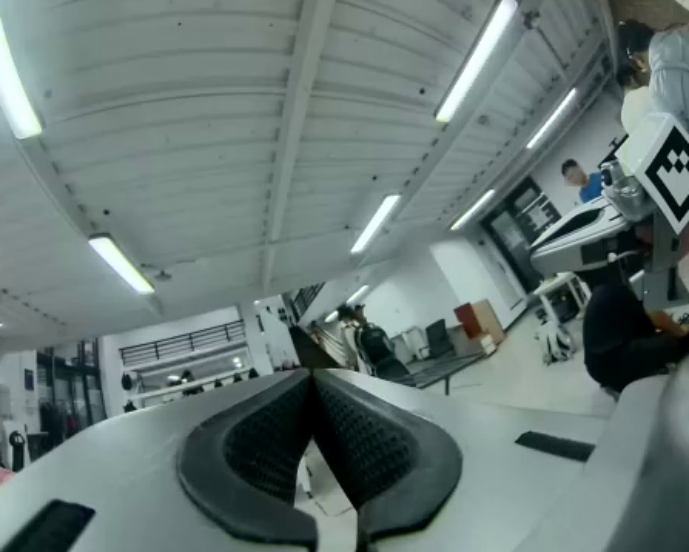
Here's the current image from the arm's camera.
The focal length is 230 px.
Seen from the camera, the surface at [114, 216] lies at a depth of 1.49 m.
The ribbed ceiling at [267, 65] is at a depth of 1.16 m.
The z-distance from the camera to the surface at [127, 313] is 2.95 m.
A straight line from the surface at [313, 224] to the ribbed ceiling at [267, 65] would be 2.16 m long.
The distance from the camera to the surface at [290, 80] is 1.29 m.
